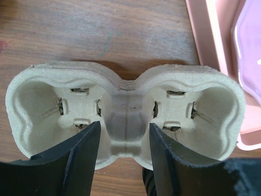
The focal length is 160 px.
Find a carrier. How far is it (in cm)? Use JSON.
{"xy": [204, 102], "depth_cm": 16.8}
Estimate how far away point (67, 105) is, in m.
0.179
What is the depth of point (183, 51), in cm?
19.3
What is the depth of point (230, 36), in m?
0.158
